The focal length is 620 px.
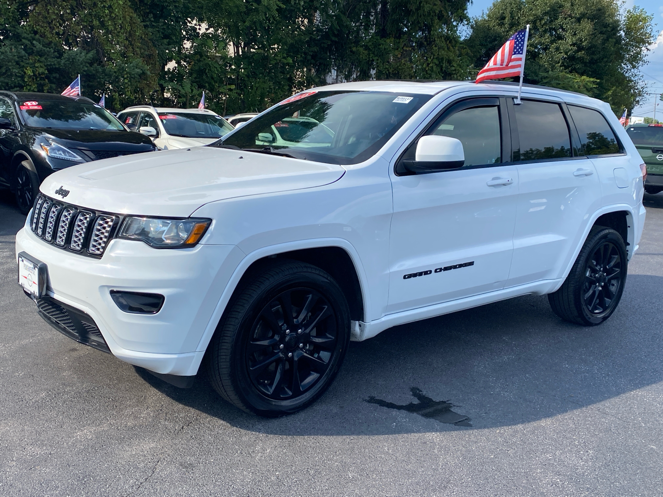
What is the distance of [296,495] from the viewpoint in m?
2.64

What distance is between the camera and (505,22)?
3481 centimetres

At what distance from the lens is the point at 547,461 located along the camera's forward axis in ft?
9.80

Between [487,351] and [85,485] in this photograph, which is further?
[487,351]

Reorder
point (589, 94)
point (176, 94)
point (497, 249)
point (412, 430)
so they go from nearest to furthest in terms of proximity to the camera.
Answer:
point (412, 430) < point (497, 249) < point (176, 94) < point (589, 94)

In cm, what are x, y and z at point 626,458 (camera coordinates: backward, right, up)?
(-306, 146, -104)

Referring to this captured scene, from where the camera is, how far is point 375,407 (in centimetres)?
345

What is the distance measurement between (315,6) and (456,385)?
2340 cm

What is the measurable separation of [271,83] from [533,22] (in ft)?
57.7

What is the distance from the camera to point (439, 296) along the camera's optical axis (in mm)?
3756

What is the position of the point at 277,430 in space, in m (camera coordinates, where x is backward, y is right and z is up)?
(-3.16, -0.28, -0.93)

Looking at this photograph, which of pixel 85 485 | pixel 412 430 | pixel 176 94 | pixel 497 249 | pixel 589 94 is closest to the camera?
pixel 85 485

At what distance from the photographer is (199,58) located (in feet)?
74.4

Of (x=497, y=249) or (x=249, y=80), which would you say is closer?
(x=497, y=249)

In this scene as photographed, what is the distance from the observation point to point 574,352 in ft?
14.6

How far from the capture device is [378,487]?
107 inches

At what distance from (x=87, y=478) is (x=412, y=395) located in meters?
1.81

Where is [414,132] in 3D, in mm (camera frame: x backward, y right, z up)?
(-3615, 488, 679)

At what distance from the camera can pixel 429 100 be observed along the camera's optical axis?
378 cm

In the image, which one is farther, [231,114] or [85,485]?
[231,114]

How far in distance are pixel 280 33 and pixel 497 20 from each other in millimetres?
16835

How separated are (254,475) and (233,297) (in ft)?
2.69

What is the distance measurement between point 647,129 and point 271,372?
43.7ft
